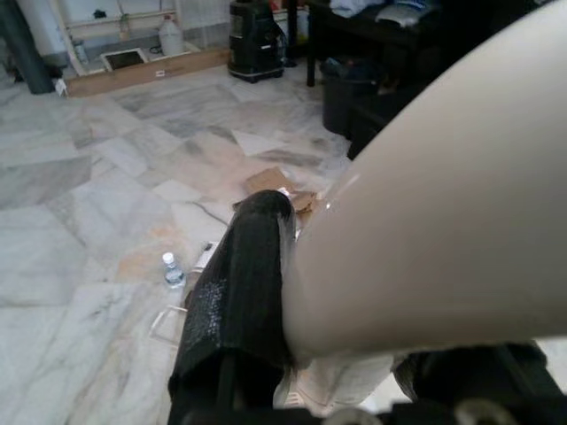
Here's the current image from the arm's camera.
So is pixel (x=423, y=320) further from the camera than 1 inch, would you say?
Yes.
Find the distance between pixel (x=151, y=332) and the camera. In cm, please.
The camera is 89.9 centimetres from pixel (x=151, y=332).
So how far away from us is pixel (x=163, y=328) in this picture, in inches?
About 35.7 inches.
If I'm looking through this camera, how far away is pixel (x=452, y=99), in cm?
Estimated at 6.5 centimetres.
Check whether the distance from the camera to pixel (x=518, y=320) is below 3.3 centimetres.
No.
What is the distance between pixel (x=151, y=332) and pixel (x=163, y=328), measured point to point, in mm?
Close to 31 millimetres.
